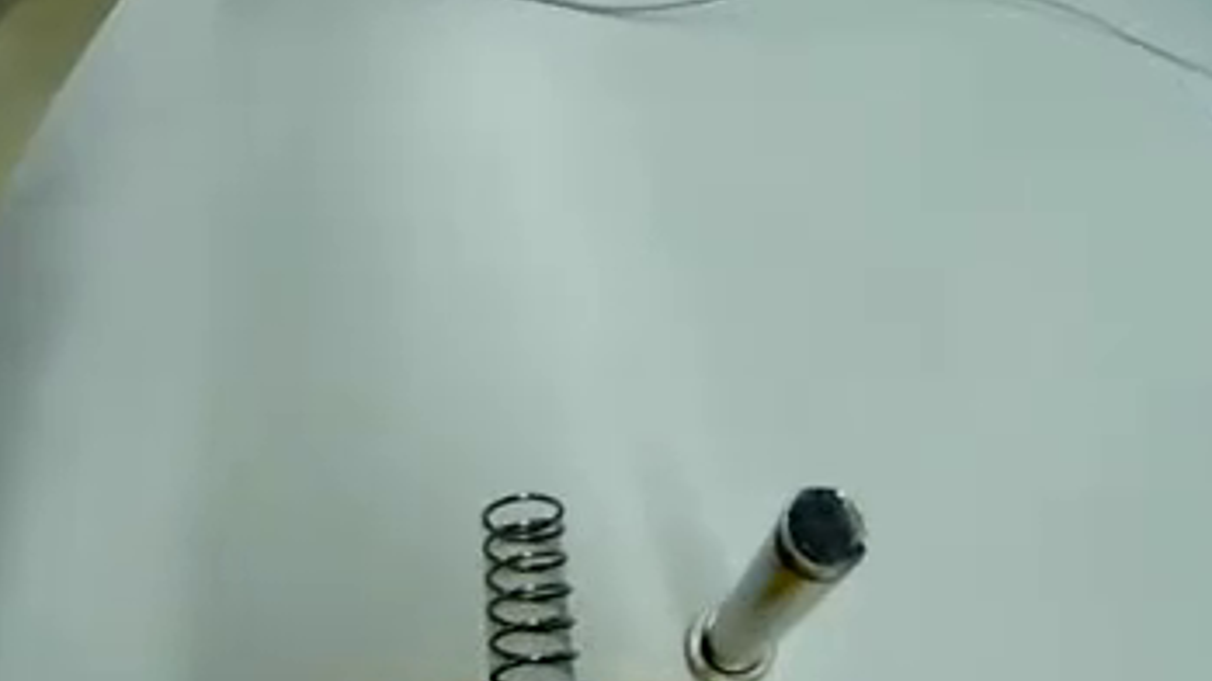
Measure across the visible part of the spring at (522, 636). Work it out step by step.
Physical size: about 1.5 cm
Edge pixels: (487, 638), (571, 634)
Size in the image = sqrt((571 - 487)^2 + (638 - 634)^2) = 84 px
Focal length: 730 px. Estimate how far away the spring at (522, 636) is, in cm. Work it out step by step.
Depth = focal length * physical size / size in the image = 730 * 1.5 / 84 = 13.0 cm
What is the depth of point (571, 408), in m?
0.158
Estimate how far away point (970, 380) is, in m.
0.159
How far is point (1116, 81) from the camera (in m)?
0.257
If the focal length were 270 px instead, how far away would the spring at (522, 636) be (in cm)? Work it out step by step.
Depth = focal length * physical size / size in the image = 270 * 1.5 / 84 = 4.8 cm
